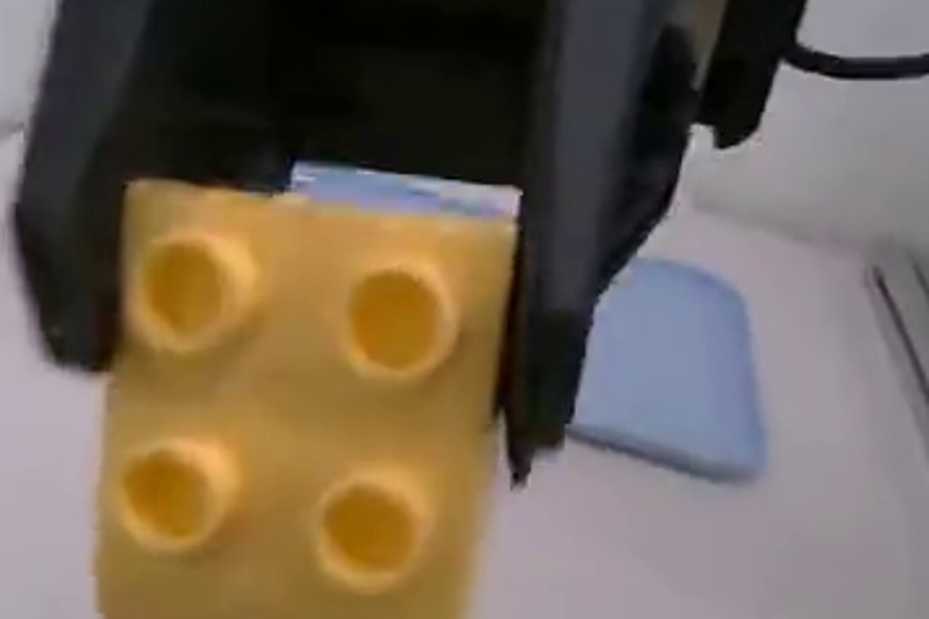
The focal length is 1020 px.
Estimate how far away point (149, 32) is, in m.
0.078
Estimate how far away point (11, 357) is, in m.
0.512
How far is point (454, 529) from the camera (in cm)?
7.5
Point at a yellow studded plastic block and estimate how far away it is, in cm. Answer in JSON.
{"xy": [297, 482], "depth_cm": 7.6}
